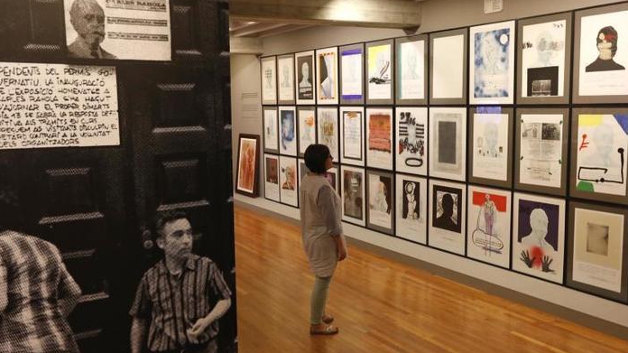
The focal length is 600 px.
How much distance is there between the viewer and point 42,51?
223 cm

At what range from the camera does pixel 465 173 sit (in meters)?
6.01

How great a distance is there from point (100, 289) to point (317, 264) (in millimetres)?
2302

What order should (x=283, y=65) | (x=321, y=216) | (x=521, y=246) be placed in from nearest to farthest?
(x=321, y=216) → (x=521, y=246) → (x=283, y=65)

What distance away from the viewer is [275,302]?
18.1 feet

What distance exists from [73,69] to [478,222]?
14.8 feet

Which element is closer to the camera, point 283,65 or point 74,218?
point 74,218

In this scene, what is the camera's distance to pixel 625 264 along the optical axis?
456cm

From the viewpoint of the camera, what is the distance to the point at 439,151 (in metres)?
6.29

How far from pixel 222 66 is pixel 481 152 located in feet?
12.5

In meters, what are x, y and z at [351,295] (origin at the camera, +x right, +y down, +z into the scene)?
(0.36, 1.14, 5.68)

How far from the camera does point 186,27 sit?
248cm

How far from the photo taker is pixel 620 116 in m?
4.51

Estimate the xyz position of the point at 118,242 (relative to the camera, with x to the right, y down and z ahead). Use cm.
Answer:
(-80, 27, 245)

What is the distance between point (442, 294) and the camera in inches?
221

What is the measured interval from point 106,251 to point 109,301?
214 millimetres

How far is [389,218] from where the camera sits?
7157mm

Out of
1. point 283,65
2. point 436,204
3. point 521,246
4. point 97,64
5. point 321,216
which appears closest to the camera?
point 97,64

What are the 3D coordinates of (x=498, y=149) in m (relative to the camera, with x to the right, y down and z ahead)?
(1.75, -0.26, 5.59)

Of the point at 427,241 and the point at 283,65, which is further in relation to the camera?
the point at 283,65

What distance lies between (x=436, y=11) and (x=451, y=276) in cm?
276

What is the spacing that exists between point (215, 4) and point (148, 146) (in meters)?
0.65

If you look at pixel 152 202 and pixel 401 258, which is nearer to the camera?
pixel 152 202
